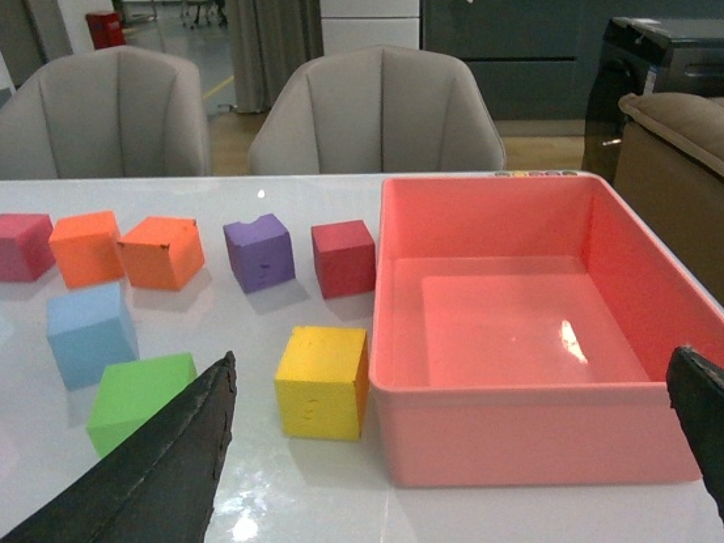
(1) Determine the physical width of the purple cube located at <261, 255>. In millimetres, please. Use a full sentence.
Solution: The span of the purple cube located at <261, 255> from edge to edge is 70 mm.
